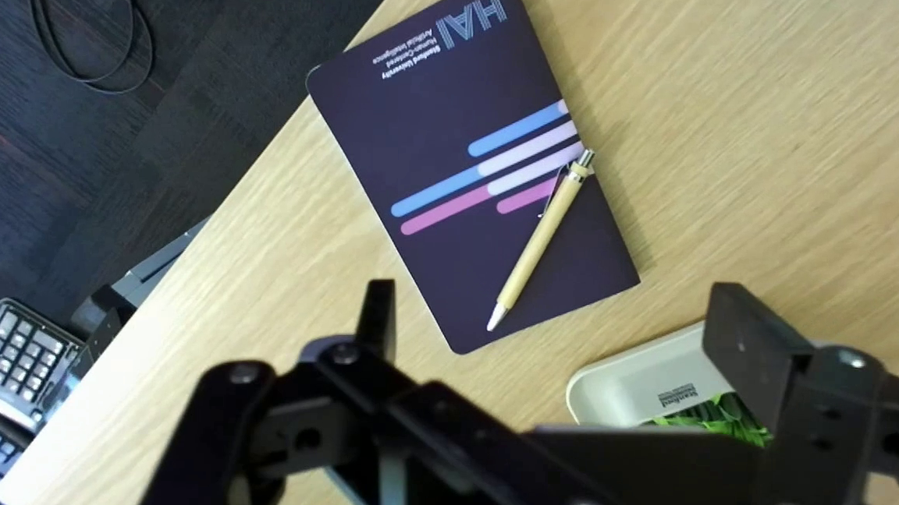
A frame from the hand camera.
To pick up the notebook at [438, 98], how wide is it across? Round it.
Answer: 5 inches.
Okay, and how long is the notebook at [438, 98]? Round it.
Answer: 8 inches.
